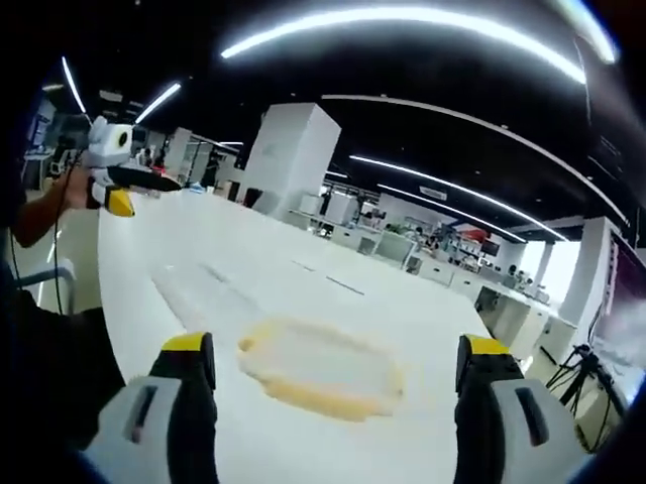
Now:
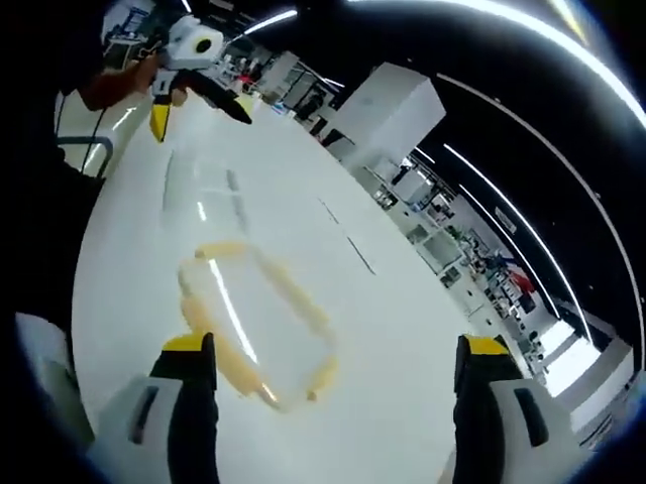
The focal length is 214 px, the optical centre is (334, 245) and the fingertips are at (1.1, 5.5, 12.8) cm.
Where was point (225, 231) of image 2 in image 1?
[247, 317]
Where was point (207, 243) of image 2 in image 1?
[244, 335]
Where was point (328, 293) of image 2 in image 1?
[348, 324]
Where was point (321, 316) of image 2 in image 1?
[357, 341]
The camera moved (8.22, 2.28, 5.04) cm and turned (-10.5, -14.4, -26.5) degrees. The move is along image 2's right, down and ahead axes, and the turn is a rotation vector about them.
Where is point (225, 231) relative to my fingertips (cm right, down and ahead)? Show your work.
Same point in image 1: (247, 317)
Lens distortion: small
With the camera's turn undone = (247, 317) rotated by (10.5, 14.4, 26.5) degrees = (293, 243)
Shift in x = 293 - 225 = 68 px
Pixels from centre = 293 - 334 = -41 px
Depth = (focal length · move right - pixels from centre · move ahead) / shift = (214 · 8.22 - (-41) · 5.04) / 68 = (1759.08 - (-206.64)) / 68 = 1965.72 / 68 = 28.9 cm
Right of the camera ≈ -16.3 cm
Down from the camera ≈ -2.1 cm
Offset = (right, down, depth) - fingertips = (-16.3, -2.1, 28.9) - (1.1, 5.5, 12.8) = (-17.4, -7.6, 16.1) cm
If I closed now, would that point be between the fingertips? no
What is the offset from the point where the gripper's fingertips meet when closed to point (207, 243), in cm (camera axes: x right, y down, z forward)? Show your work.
Same point in image 1: (244, 335)
Lens distortion: significant, but it mostly cancels in the depth
With the camera's turn undone = (244, 335) rotated by (10.5, 14.4, 26.5) degrees = (285, 256)
Shift in x = 285 - 207 = 78 px
Pixels from centre = 285 - 334 = -49 px
Depth = (focal length · move right - pixels from centre · move ahead) / shift = (214 · 8.22 - (-49) · 5.04) / 78 = (1759.08 - (-246.96)) / 78 = 2006.04 / 78 = 25.7 cm
Right of the camera ≈ -17.6 cm
Down from the camera ≈ -0.3 cm
Offset = (right, down, depth) - fingertips = (-17.6, -0.3, 25.7) - (1.1, 5.5, 12.8) = (-18.7, -5.8, 12.9) cm
If I closed now, would that point be between the fingertips? no
